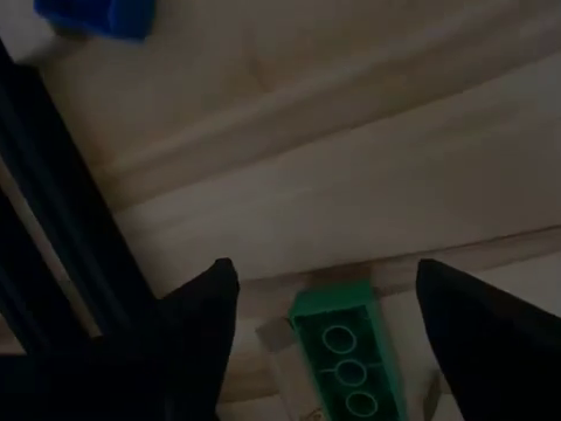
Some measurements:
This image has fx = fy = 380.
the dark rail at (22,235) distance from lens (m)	0.194
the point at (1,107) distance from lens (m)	0.163
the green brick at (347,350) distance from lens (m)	0.157
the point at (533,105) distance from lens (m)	0.123
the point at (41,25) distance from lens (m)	0.144
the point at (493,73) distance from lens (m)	0.123
